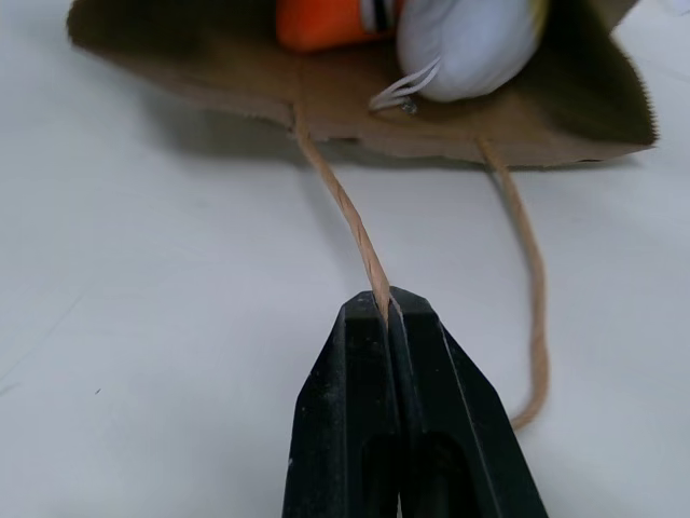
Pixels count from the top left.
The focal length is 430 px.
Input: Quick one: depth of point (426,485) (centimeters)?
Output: 5.9 cm
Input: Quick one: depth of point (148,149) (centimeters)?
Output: 16.2 cm
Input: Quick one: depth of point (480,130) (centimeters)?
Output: 16.6 cm
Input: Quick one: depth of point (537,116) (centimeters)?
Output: 17.3 cm
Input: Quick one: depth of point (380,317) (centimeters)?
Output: 7.9 cm
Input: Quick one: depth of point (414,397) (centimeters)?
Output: 6.2 cm
